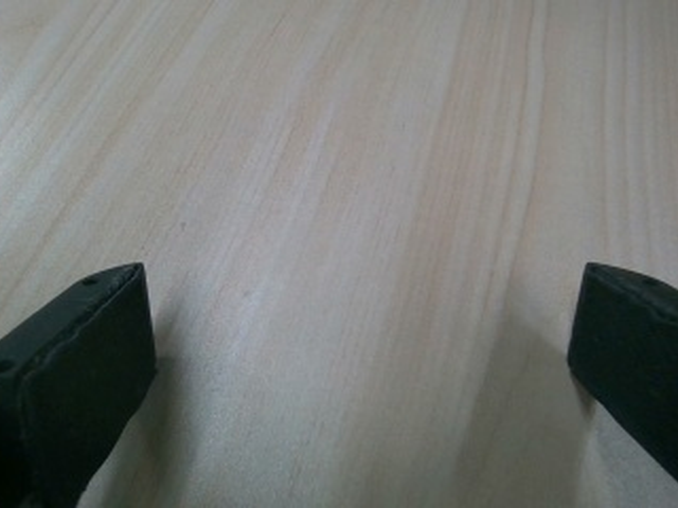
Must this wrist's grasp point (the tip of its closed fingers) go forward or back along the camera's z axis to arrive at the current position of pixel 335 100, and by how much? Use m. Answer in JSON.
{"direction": "forward", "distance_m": 0.025}

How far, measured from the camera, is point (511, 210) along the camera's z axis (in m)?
0.12

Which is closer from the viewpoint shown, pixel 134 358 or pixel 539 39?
pixel 134 358

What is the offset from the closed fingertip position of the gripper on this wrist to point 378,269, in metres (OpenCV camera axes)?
(0.006, -0.004, 0.000)

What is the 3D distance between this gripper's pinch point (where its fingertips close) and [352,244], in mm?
10

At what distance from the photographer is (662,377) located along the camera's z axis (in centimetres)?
6.8

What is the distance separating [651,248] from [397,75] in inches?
3.40

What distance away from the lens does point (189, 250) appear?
0.370 feet

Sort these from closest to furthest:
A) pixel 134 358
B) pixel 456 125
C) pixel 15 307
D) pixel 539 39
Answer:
pixel 134 358 → pixel 15 307 → pixel 456 125 → pixel 539 39

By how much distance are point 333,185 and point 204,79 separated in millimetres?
56

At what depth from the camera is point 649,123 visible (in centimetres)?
14.2

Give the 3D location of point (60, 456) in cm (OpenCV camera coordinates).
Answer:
(-3.7, 2.7, 5.9)

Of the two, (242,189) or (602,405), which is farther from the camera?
(242,189)

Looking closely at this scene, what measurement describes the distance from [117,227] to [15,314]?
0.03 m

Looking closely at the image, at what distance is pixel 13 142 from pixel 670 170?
18.6 cm

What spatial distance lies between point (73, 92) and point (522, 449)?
0.15 m

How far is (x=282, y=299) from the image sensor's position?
0.11 m

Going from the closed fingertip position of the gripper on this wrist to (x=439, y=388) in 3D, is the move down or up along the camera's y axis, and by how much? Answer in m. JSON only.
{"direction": "down", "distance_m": 0.022}

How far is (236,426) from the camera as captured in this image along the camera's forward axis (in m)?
0.10

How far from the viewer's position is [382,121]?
0.447 feet

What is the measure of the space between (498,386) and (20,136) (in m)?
0.14

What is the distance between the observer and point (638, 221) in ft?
0.41

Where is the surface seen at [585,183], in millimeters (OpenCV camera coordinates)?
(68, -20, 130)

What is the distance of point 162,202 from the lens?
11.9 cm

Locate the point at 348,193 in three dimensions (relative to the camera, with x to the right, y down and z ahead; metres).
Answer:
(0.002, -0.016, 0.124)

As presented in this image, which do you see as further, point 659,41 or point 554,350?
point 659,41

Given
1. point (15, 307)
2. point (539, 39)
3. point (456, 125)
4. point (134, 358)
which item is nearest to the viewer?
point (134, 358)
